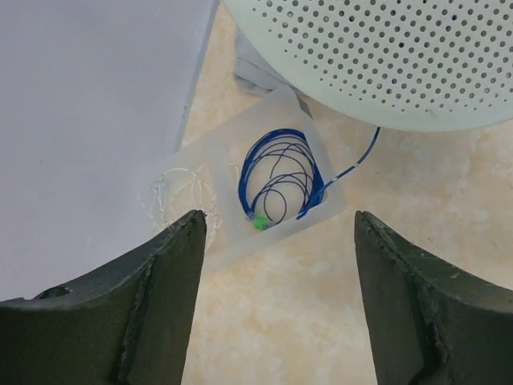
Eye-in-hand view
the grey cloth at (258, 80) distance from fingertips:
0.43 m
